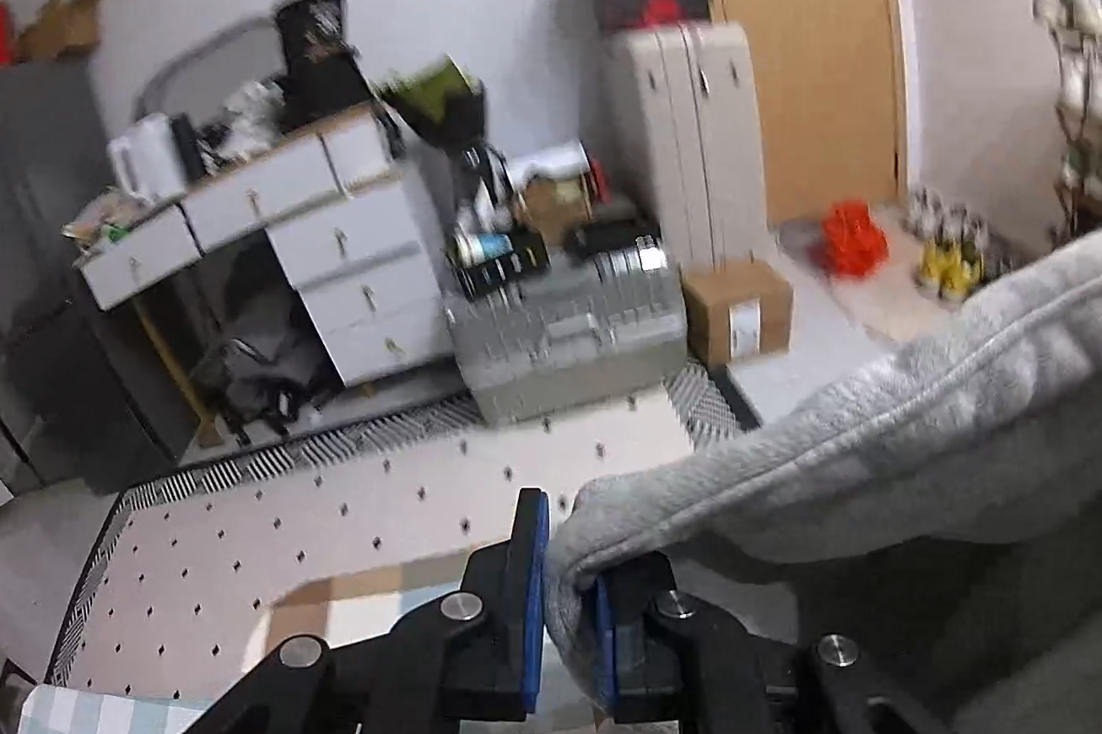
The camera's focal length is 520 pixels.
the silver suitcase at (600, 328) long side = 18.7 inches.
